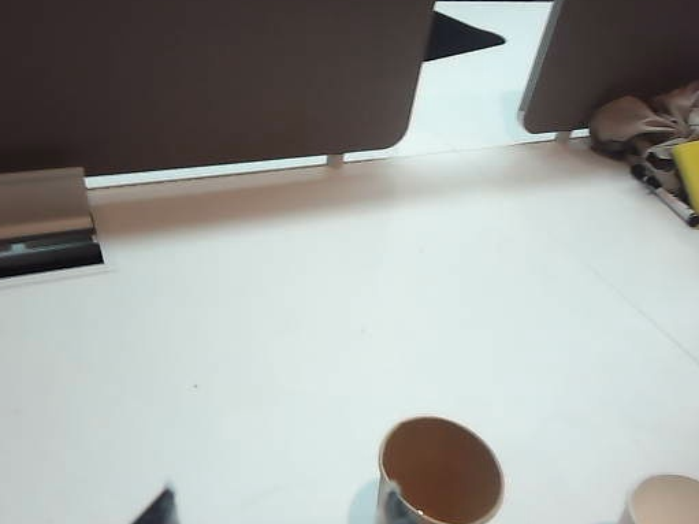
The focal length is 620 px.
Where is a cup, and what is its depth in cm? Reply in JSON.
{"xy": [445, 469], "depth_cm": 41.6}
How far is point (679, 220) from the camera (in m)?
0.842
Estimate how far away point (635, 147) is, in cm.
93.2
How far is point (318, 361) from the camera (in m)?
0.557
